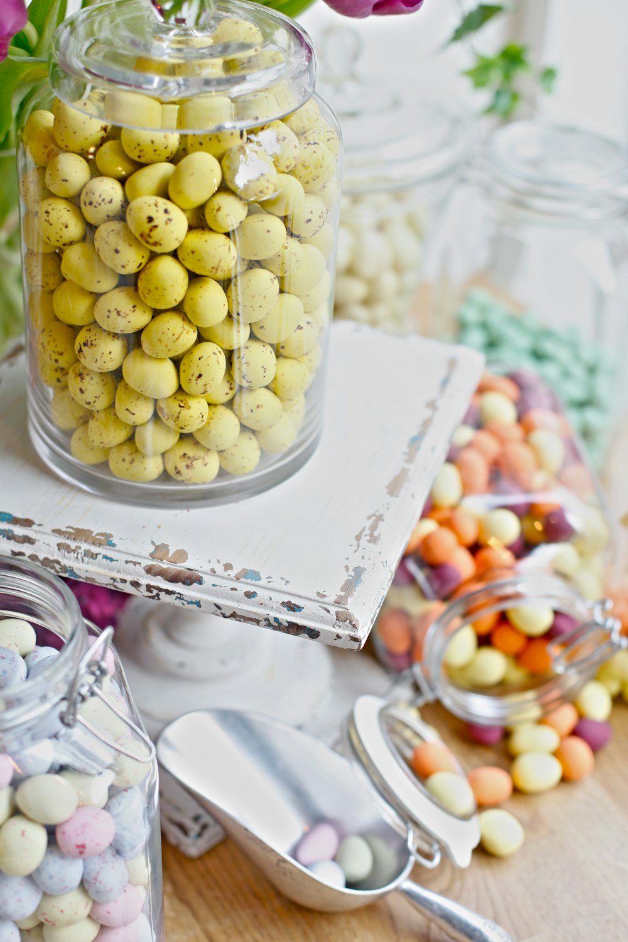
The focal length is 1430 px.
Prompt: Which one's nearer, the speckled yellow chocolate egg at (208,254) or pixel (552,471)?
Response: speckled yellow chocolate egg at (208,254)

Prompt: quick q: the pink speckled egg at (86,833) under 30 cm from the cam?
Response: No.

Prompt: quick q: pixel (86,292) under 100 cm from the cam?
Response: Yes.

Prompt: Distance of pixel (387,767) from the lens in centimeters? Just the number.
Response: 72.4

